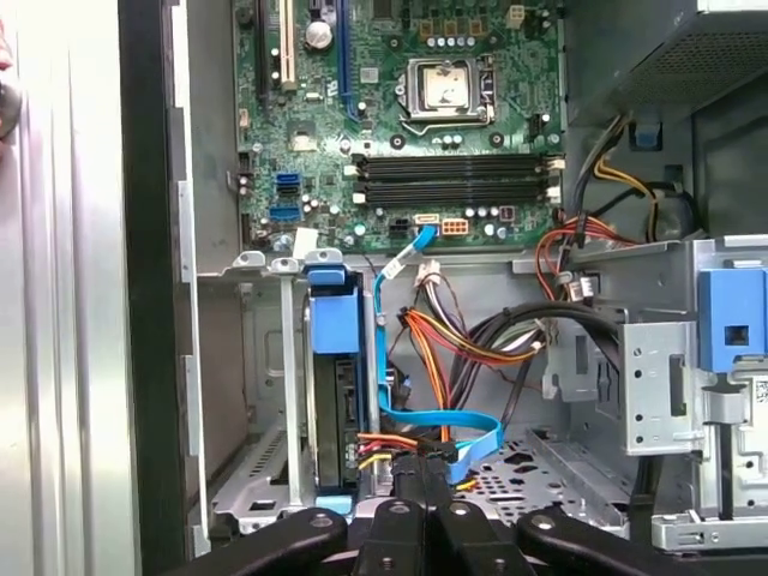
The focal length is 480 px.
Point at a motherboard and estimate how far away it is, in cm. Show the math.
Position in the image: (393, 117)
Edges: (238, 126), (561, 126)
Span in the image = 561 - 238 = 323 px
Real span ≈ 24.8 cm
Distance = focal length × real span / span in the image = 480 × 24.8 / 323 = 36.9 cm
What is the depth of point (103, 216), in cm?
38.0
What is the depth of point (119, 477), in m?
0.38
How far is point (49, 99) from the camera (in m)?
0.38
